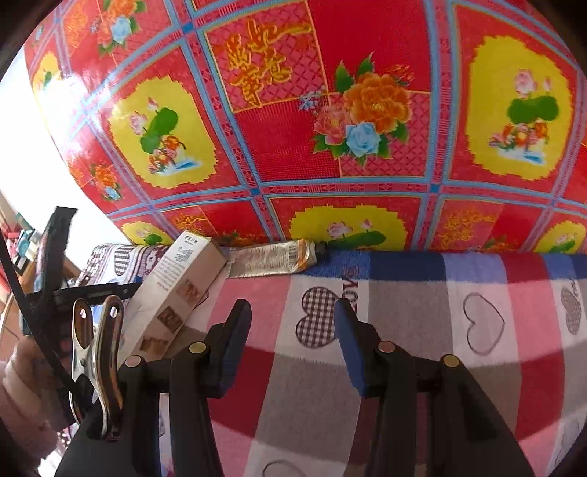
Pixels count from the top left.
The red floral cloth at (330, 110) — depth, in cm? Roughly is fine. 12 centimeters
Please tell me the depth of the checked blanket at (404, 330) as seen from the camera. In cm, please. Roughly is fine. 15 centimeters
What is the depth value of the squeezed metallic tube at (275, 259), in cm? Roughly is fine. 22 centimeters
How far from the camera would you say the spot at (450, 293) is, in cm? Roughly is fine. 16 centimeters
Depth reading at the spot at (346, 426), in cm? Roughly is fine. 12 centimeters
